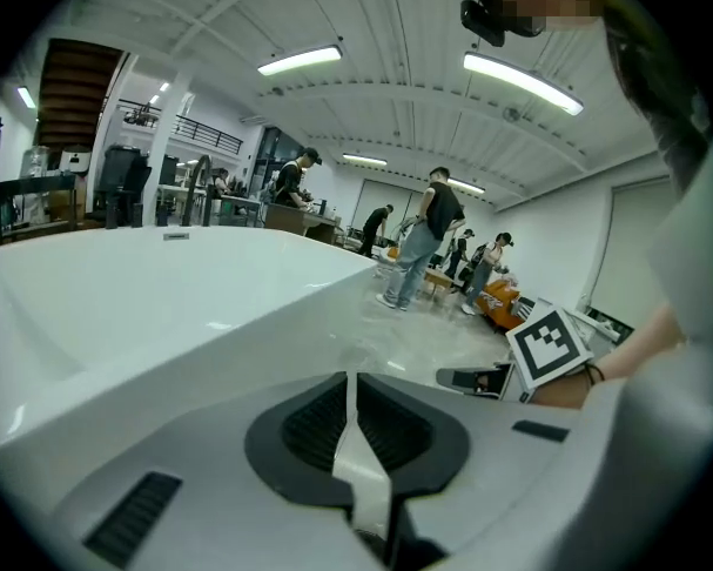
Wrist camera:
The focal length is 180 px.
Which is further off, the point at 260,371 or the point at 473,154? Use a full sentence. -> Of the point at 260,371 and the point at 473,154, the one with the larger depth is the point at 473,154.
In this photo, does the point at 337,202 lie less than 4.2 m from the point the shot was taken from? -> Nope.
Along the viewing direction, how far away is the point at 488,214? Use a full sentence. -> Measured from the camera, the point at 488,214 is 4.54 m away.
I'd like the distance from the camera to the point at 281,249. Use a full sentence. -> In camera coordinates, the point at 281,249 has a depth of 0.64 m.
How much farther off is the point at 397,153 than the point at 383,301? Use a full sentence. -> The camera's distance to the point at 397,153 is greater than its distance to the point at 383,301 by 1.54 m.
